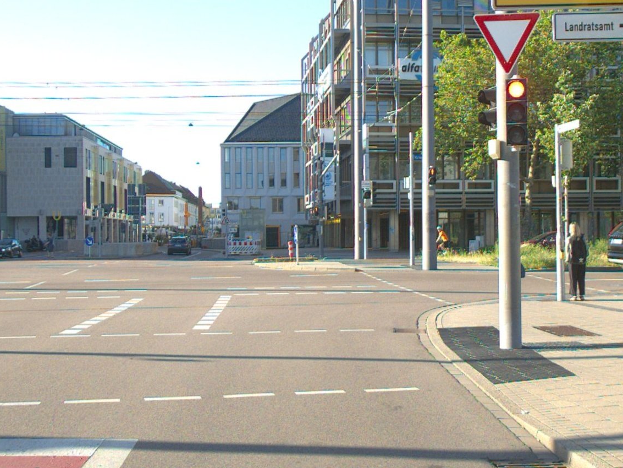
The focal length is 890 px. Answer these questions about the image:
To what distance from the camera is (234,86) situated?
34.2 meters

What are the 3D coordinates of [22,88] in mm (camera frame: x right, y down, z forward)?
(-10792, -5170, 33306)

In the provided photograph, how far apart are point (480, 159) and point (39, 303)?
46801 mm

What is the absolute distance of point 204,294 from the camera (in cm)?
2041

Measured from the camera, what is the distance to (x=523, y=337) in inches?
467

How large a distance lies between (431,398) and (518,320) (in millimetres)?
6659

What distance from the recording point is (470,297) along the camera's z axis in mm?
19607

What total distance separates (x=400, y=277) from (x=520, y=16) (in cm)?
1508

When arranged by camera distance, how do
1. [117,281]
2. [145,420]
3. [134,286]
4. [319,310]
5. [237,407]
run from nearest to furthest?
[145,420], [237,407], [319,310], [134,286], [117,281]

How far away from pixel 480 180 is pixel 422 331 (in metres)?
54.6

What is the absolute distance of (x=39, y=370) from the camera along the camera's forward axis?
31.2ft

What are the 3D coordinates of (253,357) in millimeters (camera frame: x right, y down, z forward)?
(-693, 1391, 10547)

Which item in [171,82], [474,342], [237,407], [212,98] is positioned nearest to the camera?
[237,407]

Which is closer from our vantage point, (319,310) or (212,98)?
(319,310)

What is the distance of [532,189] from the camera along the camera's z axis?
223ft

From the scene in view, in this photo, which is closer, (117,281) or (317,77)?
(117,281)

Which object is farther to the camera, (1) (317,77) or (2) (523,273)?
(1) (317,77)

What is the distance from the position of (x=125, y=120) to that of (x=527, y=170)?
127ft

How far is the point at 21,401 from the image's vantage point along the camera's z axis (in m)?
7.93

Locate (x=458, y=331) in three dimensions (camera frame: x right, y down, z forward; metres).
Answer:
(2.20, 1.40, 13.30)

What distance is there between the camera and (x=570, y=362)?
32.8 feet

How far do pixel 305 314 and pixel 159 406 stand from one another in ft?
26.2

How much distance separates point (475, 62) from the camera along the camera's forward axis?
5577cm
